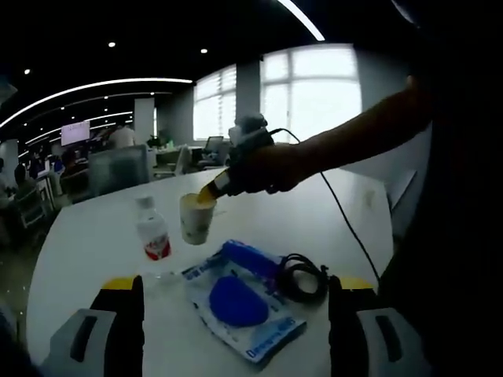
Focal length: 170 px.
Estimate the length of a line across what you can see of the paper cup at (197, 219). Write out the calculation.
Physical size: about 5.6 cm
Edge pixels: (180, 215), (210, 223)
Size in the image = sqrt((210 - 180)^2 + (223 - 215)^2) = 31 px
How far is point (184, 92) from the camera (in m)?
4.254
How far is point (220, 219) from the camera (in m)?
0.504
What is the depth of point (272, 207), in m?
0.566
